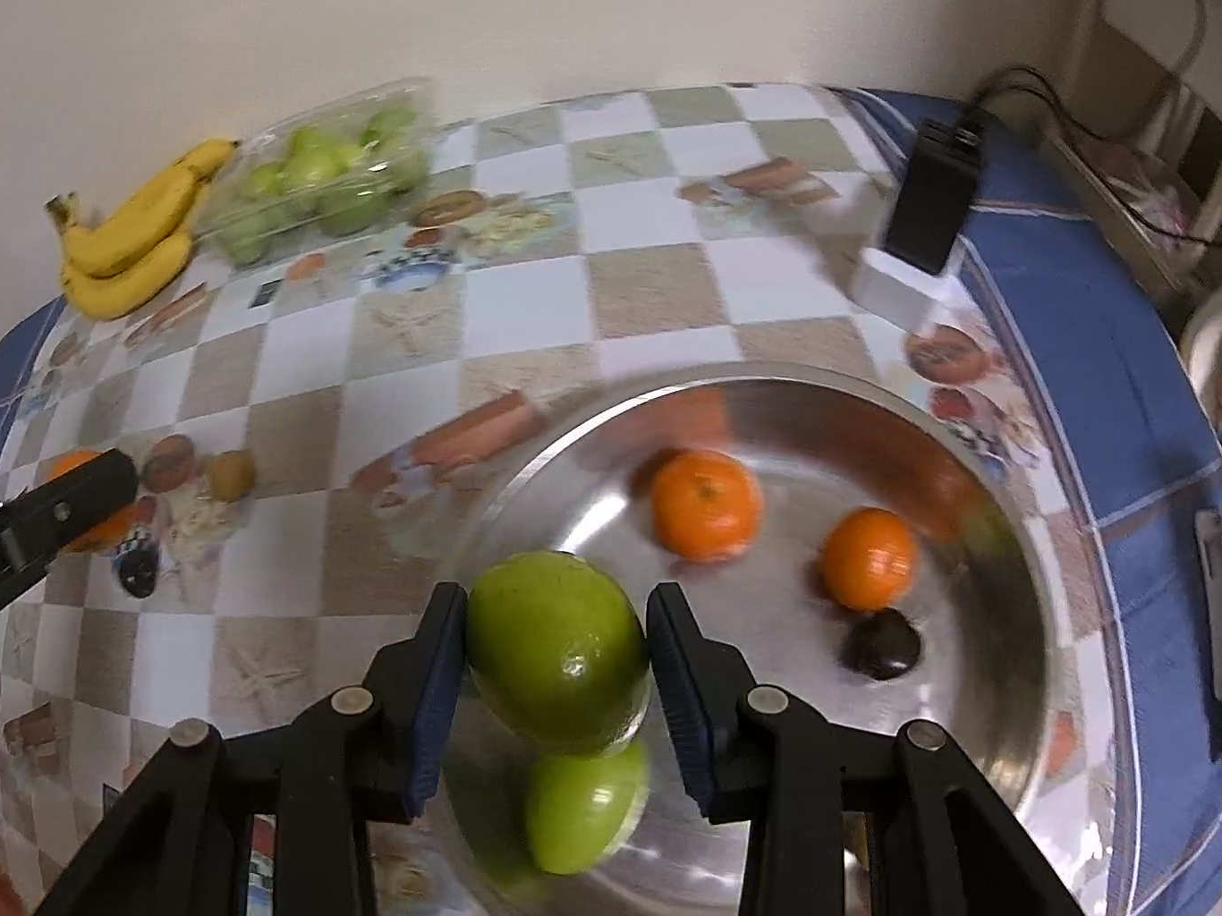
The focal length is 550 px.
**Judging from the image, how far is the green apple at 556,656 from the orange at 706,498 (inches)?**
3.8

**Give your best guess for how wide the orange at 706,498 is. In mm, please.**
39

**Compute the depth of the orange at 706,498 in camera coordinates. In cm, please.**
18.3

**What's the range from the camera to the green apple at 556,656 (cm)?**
10.6

